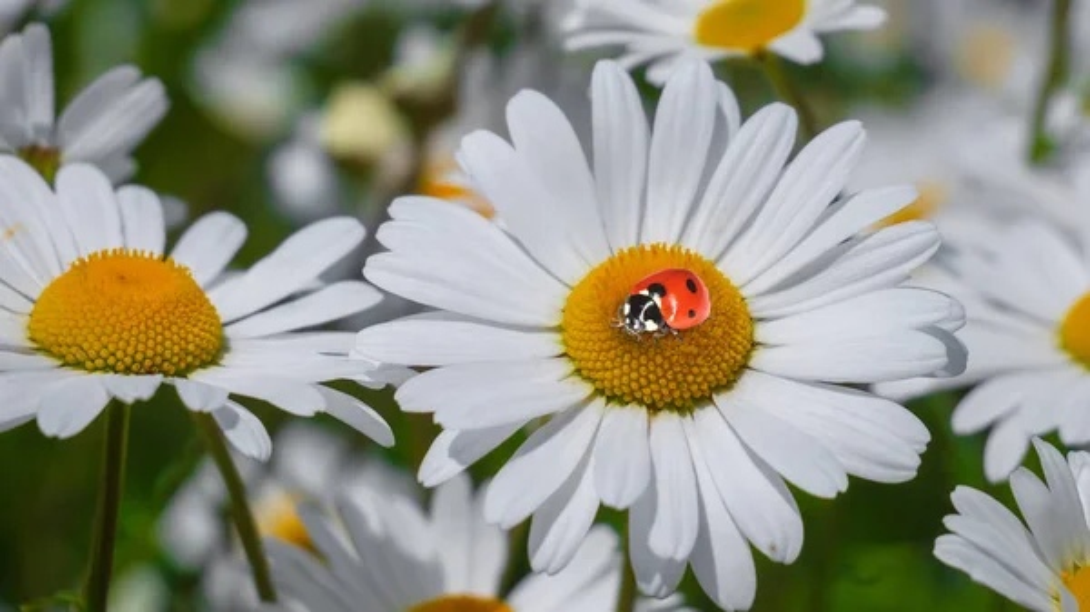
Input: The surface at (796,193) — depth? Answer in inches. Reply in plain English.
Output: Roughly 7.5 in from the viewpoint.
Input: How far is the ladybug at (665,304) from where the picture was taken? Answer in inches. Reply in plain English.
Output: It's roughly 7.2 in from the lens.
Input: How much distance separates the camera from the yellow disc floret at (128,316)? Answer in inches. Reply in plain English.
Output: It's roughly 7.3 in from the lens.
